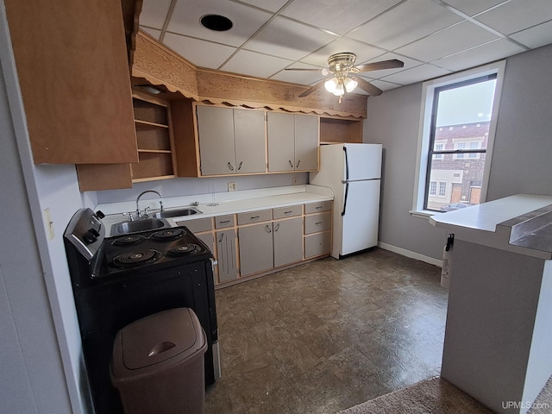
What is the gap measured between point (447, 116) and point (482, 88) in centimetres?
44

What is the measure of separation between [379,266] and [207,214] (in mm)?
2362

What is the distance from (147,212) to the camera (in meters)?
2.82

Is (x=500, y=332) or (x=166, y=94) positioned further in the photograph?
(x=166, y=94)

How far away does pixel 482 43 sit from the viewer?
87.7 inches

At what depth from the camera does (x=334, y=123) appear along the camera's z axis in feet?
13.7

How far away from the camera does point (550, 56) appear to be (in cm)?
229

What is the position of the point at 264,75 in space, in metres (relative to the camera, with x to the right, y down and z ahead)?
(-0.14, -1.57, 2.99)

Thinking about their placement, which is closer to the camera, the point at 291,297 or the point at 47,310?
the point at 47,310

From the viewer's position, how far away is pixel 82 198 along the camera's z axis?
180 centimetres

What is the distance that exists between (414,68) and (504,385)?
2933 mm

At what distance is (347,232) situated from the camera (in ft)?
11.7

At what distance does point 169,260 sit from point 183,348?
47cm

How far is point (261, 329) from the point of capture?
2.19 meters

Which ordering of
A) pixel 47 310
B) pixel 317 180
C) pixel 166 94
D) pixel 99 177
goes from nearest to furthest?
pixel 47 310 < pixel 99 177 < pixel 166 94 < pixel 317 180

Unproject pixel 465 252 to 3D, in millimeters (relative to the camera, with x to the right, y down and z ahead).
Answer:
(1107, 265, 1467)

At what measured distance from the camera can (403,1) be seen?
1.61 meters

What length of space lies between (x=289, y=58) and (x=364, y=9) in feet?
3.03

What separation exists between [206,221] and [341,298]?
1645 mm

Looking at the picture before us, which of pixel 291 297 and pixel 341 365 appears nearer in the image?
pixel 341 365

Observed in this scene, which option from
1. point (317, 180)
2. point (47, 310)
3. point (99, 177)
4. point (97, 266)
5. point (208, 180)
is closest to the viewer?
point (47, 310)

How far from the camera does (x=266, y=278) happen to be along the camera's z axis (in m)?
3.15

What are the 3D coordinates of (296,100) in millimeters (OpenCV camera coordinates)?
(275, -1447, 3410)
